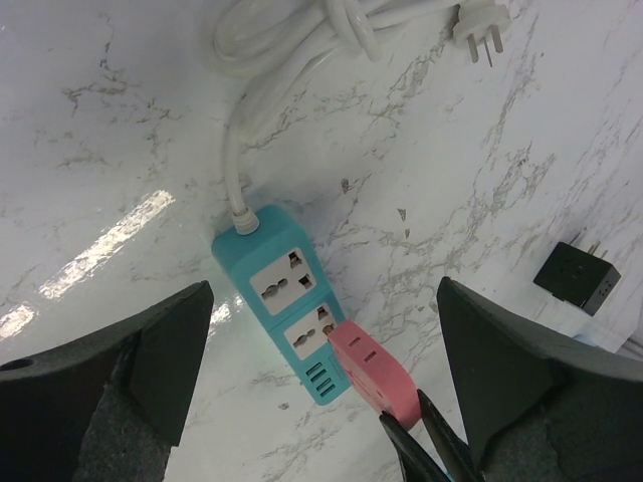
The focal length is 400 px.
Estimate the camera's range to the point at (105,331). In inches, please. Approximately 3.9 inches.
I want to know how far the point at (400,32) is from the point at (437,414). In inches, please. I'd say 8.6 inches.
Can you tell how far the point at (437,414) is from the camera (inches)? Its depth is about 8.3 inches.
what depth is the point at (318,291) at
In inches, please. I'd estimate 9.6 inches.
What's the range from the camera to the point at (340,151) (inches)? Its depth is about 9.7 inches.
